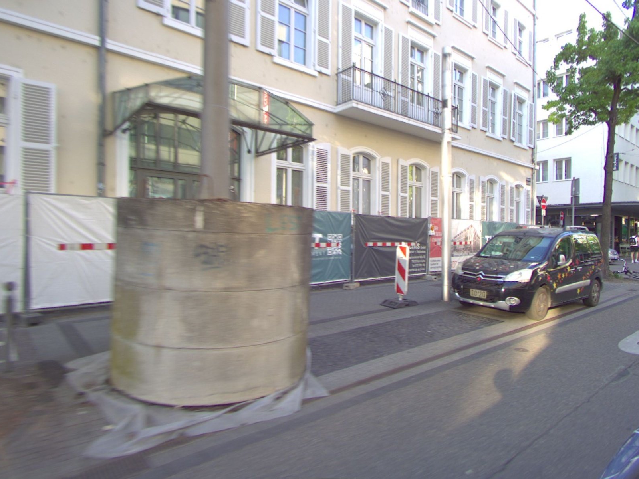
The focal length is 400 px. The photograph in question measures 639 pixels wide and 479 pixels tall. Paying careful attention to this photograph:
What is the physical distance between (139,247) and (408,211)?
10.8 metres

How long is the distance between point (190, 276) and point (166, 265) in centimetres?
23

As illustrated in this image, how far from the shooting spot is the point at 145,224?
12.0 feet

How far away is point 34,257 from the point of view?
6.40 metres

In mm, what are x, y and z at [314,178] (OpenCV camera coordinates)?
(-125, -1605, 10756)

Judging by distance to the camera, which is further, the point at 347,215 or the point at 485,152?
the point at 485,152

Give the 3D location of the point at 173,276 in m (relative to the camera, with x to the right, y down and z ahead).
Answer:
(-1.31, 0.32, 3.60)

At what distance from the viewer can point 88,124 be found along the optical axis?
24.5ft

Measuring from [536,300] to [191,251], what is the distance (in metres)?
6.60

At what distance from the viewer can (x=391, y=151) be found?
505 inches

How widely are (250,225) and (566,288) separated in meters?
7.16

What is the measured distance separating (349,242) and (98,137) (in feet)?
20.2

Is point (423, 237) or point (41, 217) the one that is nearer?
point (41, 217)

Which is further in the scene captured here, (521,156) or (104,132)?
(521,156)

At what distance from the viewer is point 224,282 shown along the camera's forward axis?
362 centimetres

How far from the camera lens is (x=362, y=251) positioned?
1089 cm

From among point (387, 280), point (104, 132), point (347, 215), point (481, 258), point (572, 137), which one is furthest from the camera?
point (572, 137)

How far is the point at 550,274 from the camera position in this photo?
24.7 ft

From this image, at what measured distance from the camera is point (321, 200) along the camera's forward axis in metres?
10.9

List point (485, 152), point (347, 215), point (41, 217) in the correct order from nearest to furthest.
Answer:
point (41, 217)
point (347, 215)
point (485, 152)

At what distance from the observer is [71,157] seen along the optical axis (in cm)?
731

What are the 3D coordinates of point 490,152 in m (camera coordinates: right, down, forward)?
(7.27, -3.57, 16.63)

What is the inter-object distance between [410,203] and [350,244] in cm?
344
